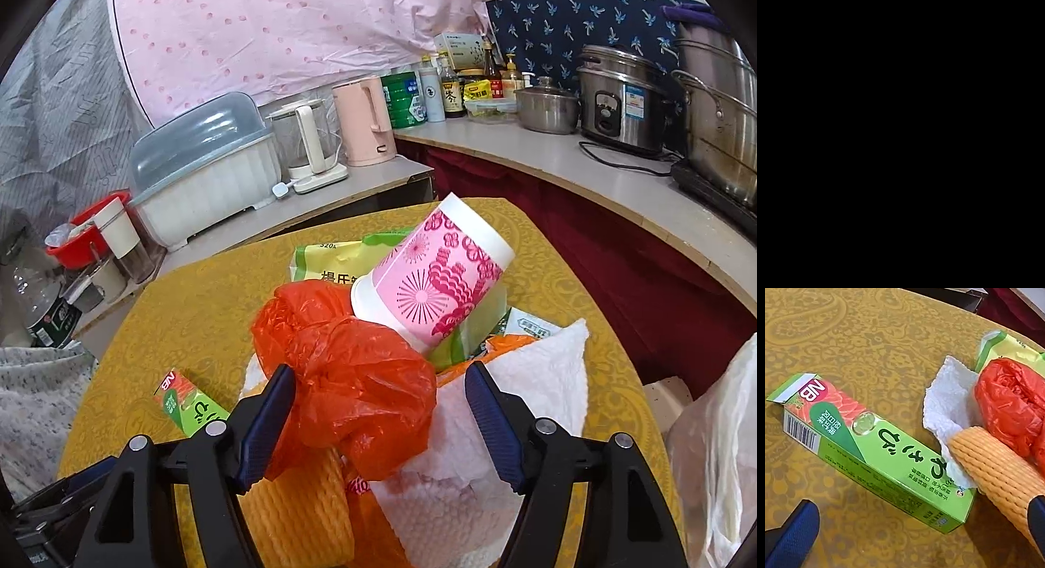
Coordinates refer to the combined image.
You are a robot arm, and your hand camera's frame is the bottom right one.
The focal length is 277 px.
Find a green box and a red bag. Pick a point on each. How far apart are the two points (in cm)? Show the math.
Green box: pixel (875, 447), depth ≈ 18.3 cm
Red bag: pixel (1024, 417), depth ≈ 19.7 cm
Difference across the image ≈ 11.0 cm
Depth difference = 19.7 - 18.3 = 1.4 cm
Total distance = sqrt(difference across the image^2 + depth difference^2) = sqrt(11.0^2 + 1.4^2) = 11.1 cm
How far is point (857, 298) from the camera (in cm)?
35.2
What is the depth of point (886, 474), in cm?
17.5
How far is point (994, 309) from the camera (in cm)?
75.3
